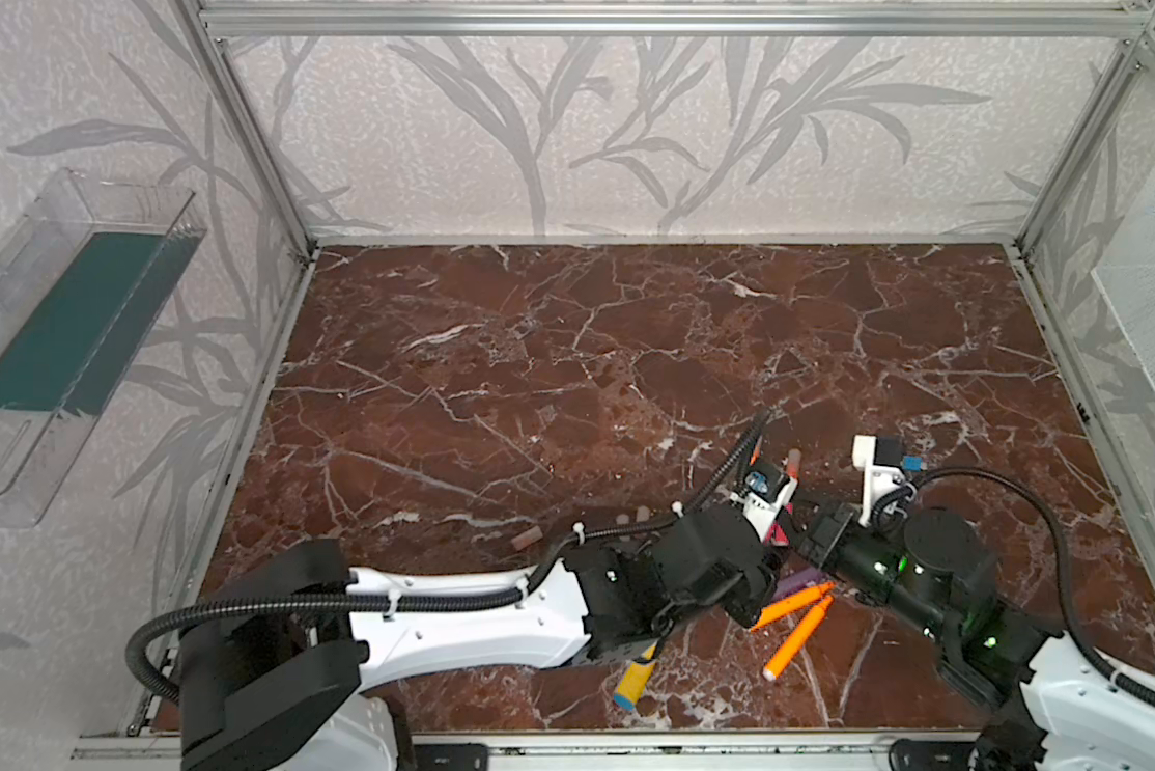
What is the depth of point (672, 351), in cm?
110.1
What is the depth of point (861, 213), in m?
1.249
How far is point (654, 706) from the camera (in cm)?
80.5
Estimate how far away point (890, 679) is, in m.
0.820
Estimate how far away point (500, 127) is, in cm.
111.6
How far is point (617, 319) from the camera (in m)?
1.142
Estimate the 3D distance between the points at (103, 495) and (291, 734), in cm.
54.7
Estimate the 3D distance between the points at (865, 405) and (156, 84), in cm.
98.5
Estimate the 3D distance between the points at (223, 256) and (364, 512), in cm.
42.1
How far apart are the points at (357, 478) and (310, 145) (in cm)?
50.1
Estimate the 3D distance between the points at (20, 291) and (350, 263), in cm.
52.4
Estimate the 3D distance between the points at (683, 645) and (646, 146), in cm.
68.8
